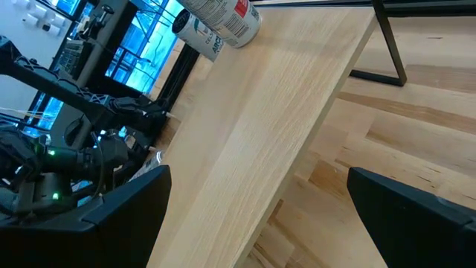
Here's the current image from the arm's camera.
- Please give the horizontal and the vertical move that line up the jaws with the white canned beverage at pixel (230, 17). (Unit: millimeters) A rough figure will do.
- 25 mm to the left; 85 mm up.
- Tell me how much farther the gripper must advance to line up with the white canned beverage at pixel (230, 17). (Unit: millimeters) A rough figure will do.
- 215 mm.
